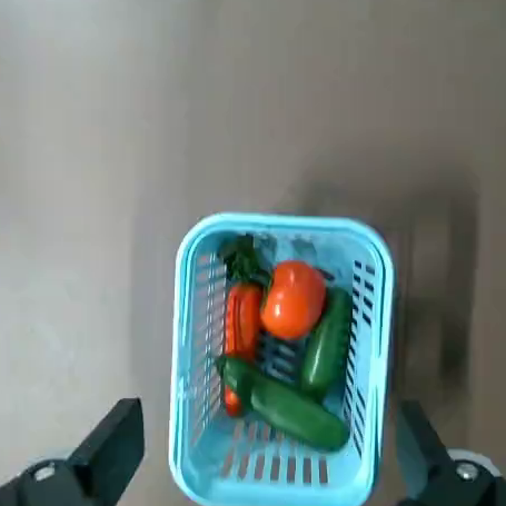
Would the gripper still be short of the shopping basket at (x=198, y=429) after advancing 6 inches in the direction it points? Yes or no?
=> Yes.
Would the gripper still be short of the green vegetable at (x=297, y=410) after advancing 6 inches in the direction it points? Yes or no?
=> Yes.
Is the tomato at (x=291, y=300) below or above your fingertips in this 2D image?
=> Above.
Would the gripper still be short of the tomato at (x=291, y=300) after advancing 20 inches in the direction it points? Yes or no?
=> No.
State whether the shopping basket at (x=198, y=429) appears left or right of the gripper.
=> left
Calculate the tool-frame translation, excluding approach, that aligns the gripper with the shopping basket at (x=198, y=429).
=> Left by 3.7 inches and down by 6.5 inches.
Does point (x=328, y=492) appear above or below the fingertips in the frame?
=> Below.
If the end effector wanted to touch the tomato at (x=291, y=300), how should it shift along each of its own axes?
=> Right by 0.1 inches, down by 1.3 inches and forward by 12.1 inches.
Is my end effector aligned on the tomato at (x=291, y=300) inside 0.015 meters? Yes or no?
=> No.
